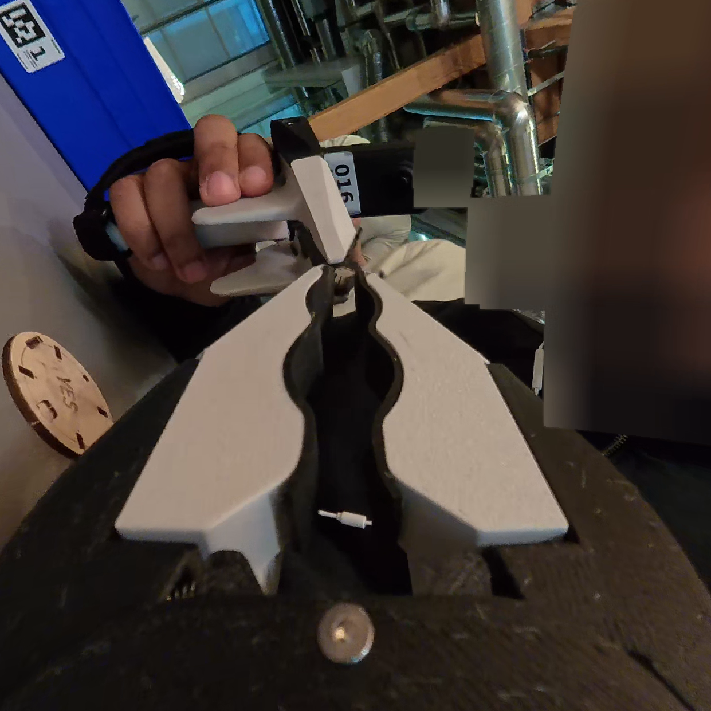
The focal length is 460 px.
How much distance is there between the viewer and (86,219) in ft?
0.730

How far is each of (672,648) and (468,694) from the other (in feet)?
0.086

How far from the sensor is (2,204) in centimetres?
20.9

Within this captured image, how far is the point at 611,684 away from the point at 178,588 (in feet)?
0.163

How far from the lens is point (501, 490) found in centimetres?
7.2

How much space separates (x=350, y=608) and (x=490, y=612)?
0.052 feet

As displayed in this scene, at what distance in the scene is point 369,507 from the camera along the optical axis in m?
0.289

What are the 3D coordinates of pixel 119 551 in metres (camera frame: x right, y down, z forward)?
(-0.032, 0.026, 0.064)

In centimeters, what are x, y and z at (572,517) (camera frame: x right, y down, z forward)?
(3.1, 2.3, 6.9)

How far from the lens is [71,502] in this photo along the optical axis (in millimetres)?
69

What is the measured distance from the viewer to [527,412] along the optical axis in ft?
0.279

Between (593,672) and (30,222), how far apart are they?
0.279 m

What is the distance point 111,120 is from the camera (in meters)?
0.359

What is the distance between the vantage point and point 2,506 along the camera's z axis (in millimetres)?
116

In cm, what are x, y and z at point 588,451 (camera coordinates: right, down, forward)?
(3.9, 1.5, 7.8)

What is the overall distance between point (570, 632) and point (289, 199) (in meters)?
0.164

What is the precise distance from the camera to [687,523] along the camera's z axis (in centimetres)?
25.4
